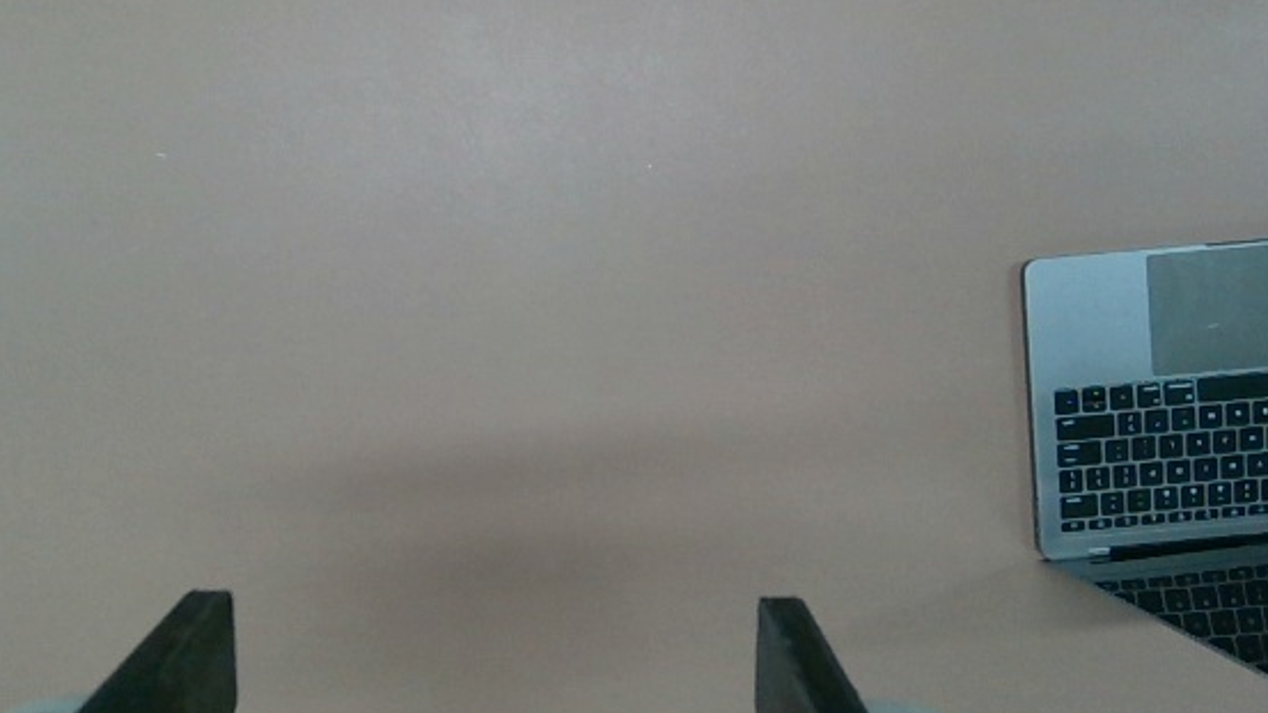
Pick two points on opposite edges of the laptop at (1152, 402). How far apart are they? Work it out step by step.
True size: about 24.2 cm
Edge pixels: (1152, 251), (1152, 613)
Apparent size = 613 - 251 = 362 px
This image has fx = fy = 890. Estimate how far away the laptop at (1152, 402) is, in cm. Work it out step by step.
Depth = focal length * true size / apparent size = 890 * 24.2 / 362 = 59.5 cm
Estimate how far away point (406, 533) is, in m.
0.612
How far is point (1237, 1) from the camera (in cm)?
60.2
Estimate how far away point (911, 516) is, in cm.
61.6
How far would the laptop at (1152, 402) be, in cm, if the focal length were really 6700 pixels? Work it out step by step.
Depth = focal length * true size / apparent size = 6700 * 24.2 / 362 = 447.9 cm
